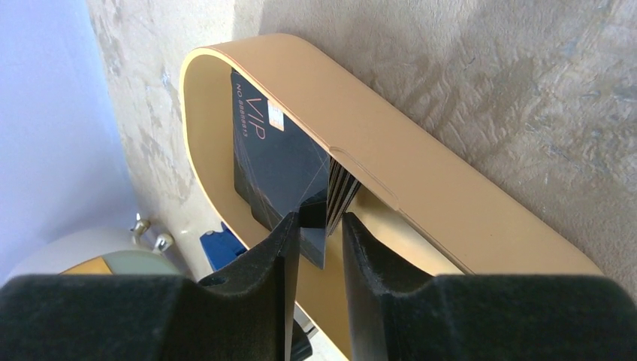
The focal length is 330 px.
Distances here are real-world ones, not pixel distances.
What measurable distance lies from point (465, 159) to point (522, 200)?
0.022 m

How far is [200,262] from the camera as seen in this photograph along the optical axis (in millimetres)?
467

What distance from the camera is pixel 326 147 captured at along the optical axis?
0.303ft

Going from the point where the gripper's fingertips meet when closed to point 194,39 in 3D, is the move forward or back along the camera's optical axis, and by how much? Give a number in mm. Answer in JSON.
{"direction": "forward", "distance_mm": 49}

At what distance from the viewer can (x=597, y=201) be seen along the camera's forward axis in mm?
91

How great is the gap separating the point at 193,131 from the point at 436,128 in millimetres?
114

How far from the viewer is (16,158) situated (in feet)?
1.384

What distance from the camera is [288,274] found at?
0.102 meters

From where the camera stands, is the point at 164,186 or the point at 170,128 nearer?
the point at 170,128

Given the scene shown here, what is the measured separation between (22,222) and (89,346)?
667mm

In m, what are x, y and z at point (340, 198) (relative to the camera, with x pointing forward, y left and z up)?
(0.143, -0.007, -0.005)

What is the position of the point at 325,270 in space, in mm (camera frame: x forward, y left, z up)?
(174, 0, -45)

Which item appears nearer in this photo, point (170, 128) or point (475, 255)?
point (475, 255)

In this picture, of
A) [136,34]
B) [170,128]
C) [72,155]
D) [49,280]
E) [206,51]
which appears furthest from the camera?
[72,155]

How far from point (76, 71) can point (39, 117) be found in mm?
79

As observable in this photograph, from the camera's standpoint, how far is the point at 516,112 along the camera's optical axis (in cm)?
9.5

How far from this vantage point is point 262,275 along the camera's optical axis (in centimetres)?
7.8

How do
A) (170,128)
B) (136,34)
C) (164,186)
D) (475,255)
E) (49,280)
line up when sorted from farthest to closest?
(164,186) > (170,128) > (136,34) > (475,255) > (49,280)

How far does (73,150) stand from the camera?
46.7cm

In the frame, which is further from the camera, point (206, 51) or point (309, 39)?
point (309, 39)

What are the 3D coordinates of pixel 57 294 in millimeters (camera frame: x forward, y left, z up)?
(33, 28, -11)

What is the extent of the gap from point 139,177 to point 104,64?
0.189 meters

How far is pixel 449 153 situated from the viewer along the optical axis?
105 mm

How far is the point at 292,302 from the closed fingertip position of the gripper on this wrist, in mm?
45

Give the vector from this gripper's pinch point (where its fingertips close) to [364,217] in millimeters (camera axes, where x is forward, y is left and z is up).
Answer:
(10, -21, 0)

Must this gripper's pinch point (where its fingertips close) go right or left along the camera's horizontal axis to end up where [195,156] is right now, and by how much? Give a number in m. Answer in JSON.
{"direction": "left", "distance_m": 0.066}
